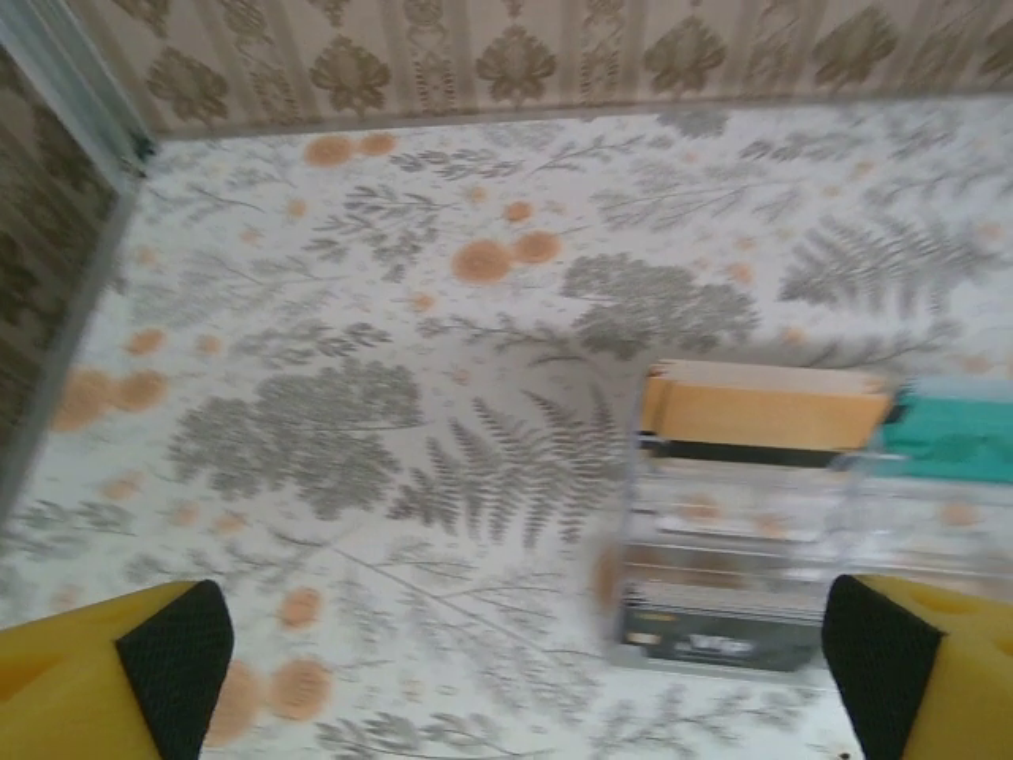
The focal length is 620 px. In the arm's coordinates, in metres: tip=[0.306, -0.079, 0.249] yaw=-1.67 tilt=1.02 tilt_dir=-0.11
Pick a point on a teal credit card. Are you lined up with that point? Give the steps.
Teal credit card: at (947, 426)
Spot straight below the gripper: (521, 720)
Offset right in the image ≈ 0.173 m
Offset up in the image ≈ 0.095 m
Image right, in the arm's axes = (cos(yaw), sin(yaw)) = (cos(-1.67), sin(-1.67)) = (-0.099, -0.995)
Image up, in the arm's axes = (-sin(yaw), cos(yaw)) = (0.995, -0.099)
Move = offset right * image right + offset up * image up = 0.173 * (-0.099, -0.995) + 0.095 * (0.995, -0.099) = (0.077, -0.182) m
Goal = tip + move = (0.306, -0.079) + (0.077, -0.182) = (0.383, -0.261) m
Distance to move = sqrt(0.077^2 + (-0.182)^2) = 0.198 m
Lined up (within 0.02 m)? 0.198 >= 0.02, so no
